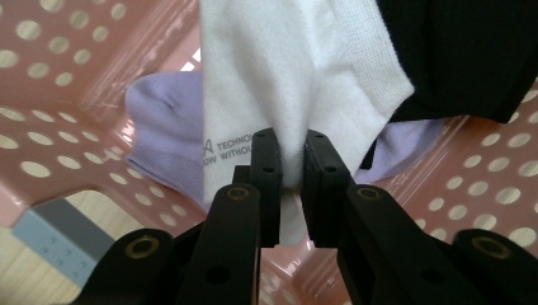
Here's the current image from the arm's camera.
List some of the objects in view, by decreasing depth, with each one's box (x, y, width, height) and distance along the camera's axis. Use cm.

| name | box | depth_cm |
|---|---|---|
| purple sock | [126, 71, 318, 137] | 15.4 |
| black cloth | [378, 0, 160, 122] | 13.9 |
| pink plastic basket | [0, 0, 538, 305] | 13.9 |
| gray plastic block | [13, 198, 101, 89] | 8.5 |

